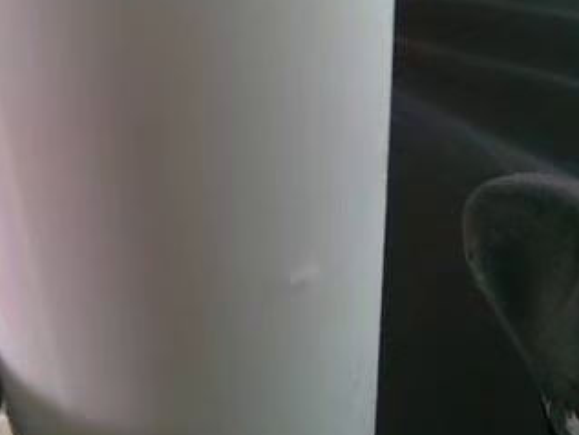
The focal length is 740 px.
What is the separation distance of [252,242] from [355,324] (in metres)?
0.022

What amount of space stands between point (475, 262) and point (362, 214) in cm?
2.9

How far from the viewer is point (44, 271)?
5.8 cm

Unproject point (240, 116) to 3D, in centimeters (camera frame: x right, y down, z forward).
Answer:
(-0.4, -0.8, 5.5)

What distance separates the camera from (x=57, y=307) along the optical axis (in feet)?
0.194

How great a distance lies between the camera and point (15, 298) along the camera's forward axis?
0.198 ft

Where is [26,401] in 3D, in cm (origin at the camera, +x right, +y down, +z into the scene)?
(-2.4, 1.7, 6.6)

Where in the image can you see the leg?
(165, 84)

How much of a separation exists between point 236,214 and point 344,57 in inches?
0.61

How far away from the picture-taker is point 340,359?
0.075 m

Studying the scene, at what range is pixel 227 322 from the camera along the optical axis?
0.201 feet

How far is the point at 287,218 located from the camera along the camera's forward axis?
61mm

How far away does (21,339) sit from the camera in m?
0.063

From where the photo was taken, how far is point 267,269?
6.1 cm
